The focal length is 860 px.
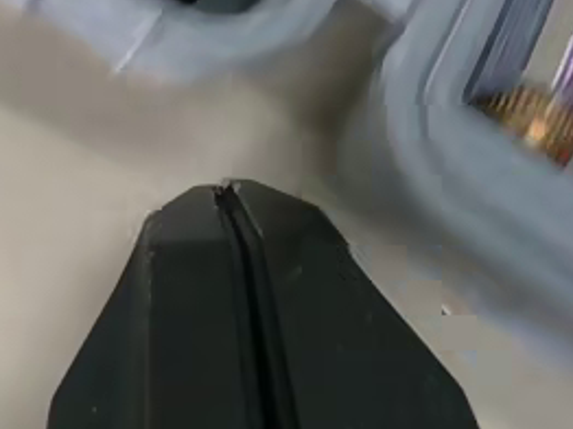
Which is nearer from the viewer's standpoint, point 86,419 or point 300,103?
point 86,419

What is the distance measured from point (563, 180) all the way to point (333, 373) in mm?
45

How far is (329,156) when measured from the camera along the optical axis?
106 millimetres

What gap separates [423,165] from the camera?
90mm

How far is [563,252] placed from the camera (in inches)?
3.75

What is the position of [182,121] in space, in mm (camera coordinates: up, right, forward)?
(11, -13, 102)

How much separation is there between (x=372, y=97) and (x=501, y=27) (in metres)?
0.02

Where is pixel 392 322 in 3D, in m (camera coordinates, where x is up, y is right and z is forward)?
(-0.009, 0.008, 0.072)

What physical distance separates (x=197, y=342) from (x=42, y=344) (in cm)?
3.4

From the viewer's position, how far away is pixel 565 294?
0.09 meters

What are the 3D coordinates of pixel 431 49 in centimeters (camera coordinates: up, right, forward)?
(1.8, 1.5, 9.5)

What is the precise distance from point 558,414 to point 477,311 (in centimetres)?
1.7

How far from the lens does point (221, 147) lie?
10.3 cm

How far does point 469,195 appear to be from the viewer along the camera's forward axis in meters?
0.09

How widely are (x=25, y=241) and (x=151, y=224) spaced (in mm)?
17

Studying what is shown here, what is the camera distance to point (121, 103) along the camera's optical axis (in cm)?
10.0

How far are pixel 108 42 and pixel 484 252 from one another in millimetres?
45

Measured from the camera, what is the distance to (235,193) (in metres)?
0.09

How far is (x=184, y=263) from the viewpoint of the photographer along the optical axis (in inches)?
3.04
